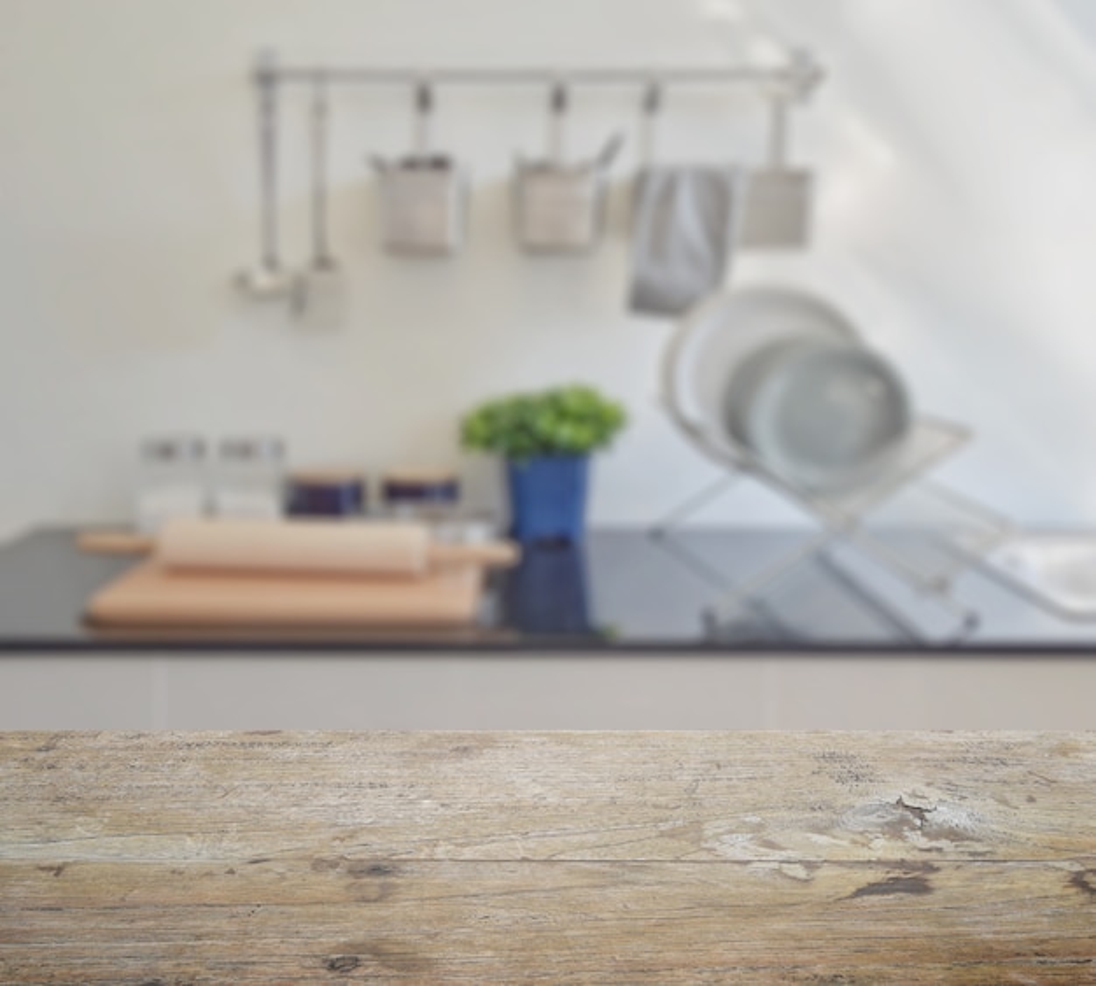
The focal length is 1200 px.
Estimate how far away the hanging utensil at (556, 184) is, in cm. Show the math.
Edges: (567, 86), (528, 252)
Real size ≈ 23.3 cm
Size in pixels = √((567 − 528)² + (252 − 86)²) = 171 px
Depth = focal length × real size / size in pixels = 1200 × 23.3 / 171 = 163.5 cm
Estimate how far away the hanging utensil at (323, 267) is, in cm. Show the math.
Edges: (321, 76), (320, 327)
Real size ≈ 36.4 cm
Size in pixels = √((321 − 320)² + (327 − 76)²) = 251 px
Depth = focal length × real size / size in pixels = 1200 × 36.4 / 251 = 174.0 cm
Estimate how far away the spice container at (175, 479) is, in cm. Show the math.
Edges: (154, 438), (154, 532)
Real size ≈ 12.9 cm
Size in pixels = 532 − 438 = 94 px
Depth = focal length × real size / size in pixels = 1200 × 12.9 / 94 = 164.7 cm
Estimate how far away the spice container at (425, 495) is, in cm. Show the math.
Edges: (380, 495), (460, 495)
Real size ≈ 11.0 cm
Size in pixels = 460 − 380 = 80 px
Depth = focal length × real size / size in pixels = 1200 × 11.0 / 80 = 165.0 cm
